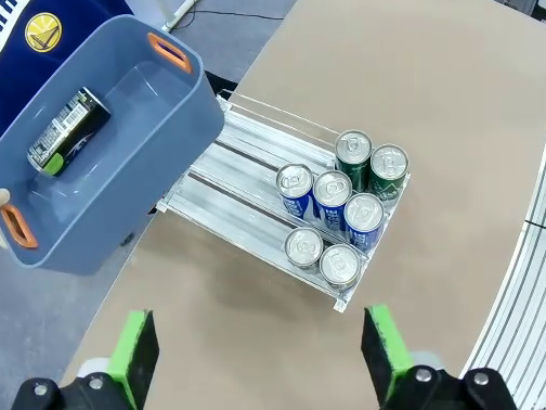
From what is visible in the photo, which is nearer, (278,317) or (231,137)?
(278,317)

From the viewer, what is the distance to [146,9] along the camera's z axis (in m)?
2.182

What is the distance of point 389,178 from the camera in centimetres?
49.3

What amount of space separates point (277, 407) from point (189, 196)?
394 millimetres

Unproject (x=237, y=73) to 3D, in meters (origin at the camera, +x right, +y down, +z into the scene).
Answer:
(-0.179, -0.677, 1.924)

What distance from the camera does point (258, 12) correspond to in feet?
6.613

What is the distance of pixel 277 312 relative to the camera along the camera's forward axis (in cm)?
60.9

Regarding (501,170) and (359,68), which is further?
(359,68)

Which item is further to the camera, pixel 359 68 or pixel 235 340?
pixel 359 68

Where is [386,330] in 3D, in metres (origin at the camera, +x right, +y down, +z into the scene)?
(0.038, 0.042, 0.122)

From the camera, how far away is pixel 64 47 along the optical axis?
54.4 centimetres

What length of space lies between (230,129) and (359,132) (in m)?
0.283

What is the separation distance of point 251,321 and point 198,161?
304mm

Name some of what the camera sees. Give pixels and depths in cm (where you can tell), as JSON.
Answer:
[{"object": "black can", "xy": [69, 132], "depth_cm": 46.1}, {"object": "dispenser", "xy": [238, 186], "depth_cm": 68.0}, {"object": "blue bin", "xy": [129, 202]}, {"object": "table", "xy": [432, 94], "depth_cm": 66.9}]

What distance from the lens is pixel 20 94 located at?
525 mm

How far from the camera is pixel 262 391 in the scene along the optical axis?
57.4 cm

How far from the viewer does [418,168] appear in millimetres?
634

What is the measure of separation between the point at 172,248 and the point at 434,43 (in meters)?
0.650
